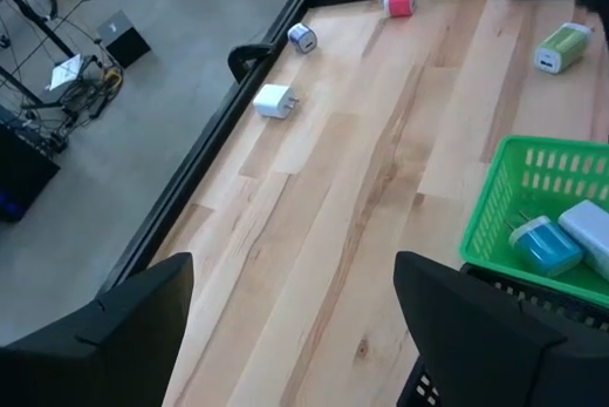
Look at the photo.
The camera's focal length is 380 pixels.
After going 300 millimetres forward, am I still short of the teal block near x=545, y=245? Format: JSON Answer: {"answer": false}
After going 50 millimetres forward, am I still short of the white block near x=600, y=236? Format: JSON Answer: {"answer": true}
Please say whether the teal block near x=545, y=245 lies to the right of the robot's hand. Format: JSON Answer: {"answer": true}
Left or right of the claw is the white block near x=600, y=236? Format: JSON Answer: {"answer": "right"}
